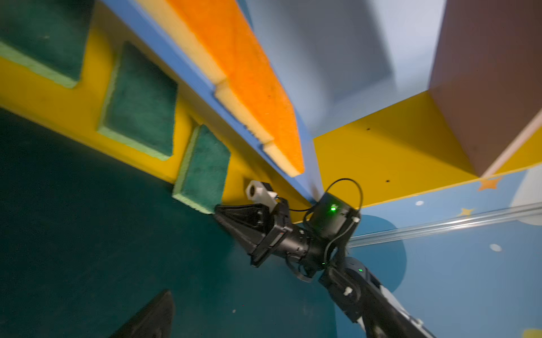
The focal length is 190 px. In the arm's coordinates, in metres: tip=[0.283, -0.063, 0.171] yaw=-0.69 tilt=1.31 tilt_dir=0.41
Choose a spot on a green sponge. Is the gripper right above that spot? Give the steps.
Green sponge: pixel (198, 189)
Where the gripper would land: (102, 308)
Error right in the picture: about 0.049 m
Error up in the picture: about 0.130 m
Picture right, in the arm's axes = (cos(yaw), sin(yaw)) = (cos(-0.69), sin(-0.69)) = (0.771, -0.637)
Picture up, in the arm's axes = (-sin(yaw), cos(yaw)) = (0.637, 0.771)
Move = error right * picture right + error up * picture up = 0.049 * (0.771, -0.637) + 0.130 * (0.637, 0.771) = (0.121, 0.069) m
Goal = tip + move = (0.283, -0.063) + (0.121, 0.069) = (0.404, 0.006) m
Length of the move = sqrt(0.121^2 + 0.069^2) = 0.139 m
Lined up (within 0.02 m)? 0.139 >= 0.02, so no
